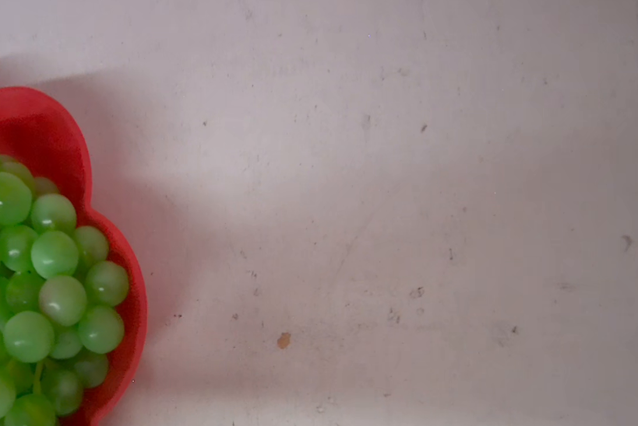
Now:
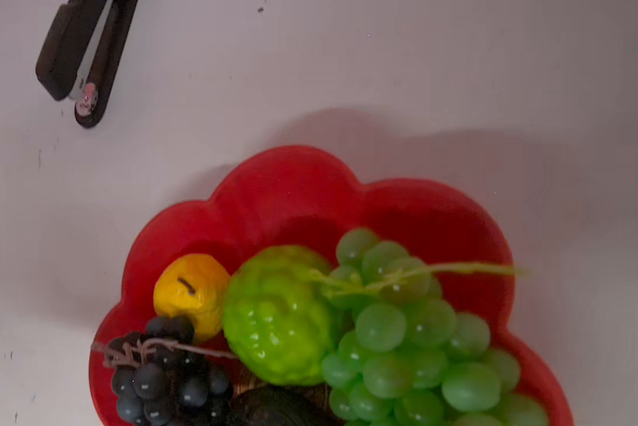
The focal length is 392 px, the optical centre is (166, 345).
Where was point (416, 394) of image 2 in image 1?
[19, 276]
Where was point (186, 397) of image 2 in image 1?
out of view
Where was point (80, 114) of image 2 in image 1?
out of view
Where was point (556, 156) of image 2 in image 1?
[149, 90]
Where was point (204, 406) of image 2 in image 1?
out of view
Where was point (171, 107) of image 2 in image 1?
out of view
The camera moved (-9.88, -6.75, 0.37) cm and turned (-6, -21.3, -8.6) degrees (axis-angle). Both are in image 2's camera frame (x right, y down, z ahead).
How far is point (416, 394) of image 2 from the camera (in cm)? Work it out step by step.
Same point in image 1: (19, 276)
Lens distortion: small
With the camera's turn undone = (19, 276) rotated by (6, 21.3, 8.6) degrees = (183, 228)
Shift in x = 183 - 416 = -233 px
Pixels from centre = 183 - 166 = 17 px
Depth = (focal length · move right - pixels from centre · move ahead) / shift = (392 · (-9.88) - 17 · 0.37) / (-233) = (-3872.96 - 6.29) / (-233) = -3879.25 / (-233) = 16.6 cm
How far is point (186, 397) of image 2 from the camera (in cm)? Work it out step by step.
Same point in image 1: out of view, so can't triangulate
Depth ≈ 22.5 cm
